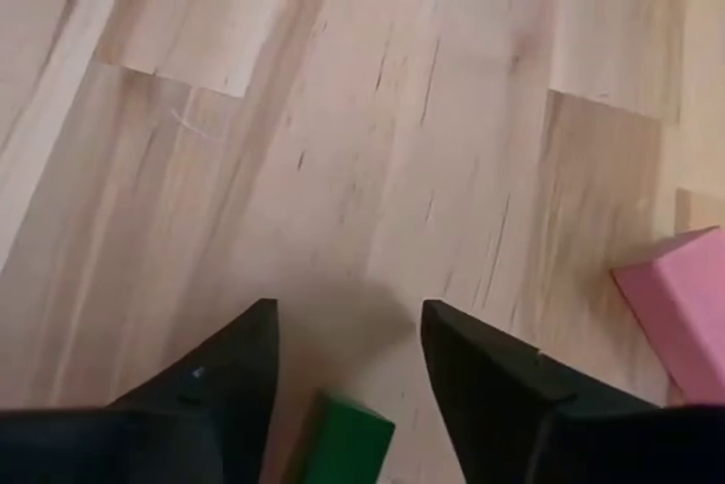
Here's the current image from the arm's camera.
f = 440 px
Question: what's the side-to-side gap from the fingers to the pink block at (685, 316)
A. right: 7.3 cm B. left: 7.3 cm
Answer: A. right: 7.3 cm

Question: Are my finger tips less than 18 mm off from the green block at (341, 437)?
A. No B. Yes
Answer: A. No

